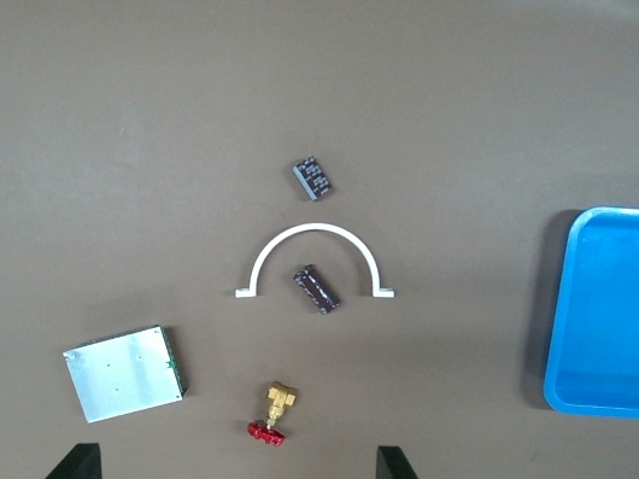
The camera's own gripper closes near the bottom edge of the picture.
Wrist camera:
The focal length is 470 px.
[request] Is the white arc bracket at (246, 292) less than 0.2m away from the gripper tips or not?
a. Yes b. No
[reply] b
